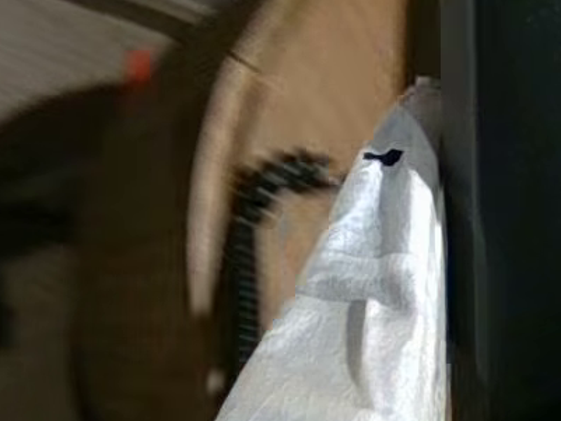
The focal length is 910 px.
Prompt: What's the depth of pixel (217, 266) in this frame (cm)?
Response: 39.9 cm

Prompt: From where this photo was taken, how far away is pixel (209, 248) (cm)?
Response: 39.9 cm

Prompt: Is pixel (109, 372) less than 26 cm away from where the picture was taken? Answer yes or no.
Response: No

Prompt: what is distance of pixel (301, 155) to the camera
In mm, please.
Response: 435 mm

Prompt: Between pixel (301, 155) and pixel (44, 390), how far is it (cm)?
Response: 61.6 cm

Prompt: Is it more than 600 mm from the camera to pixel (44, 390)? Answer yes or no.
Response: Yes

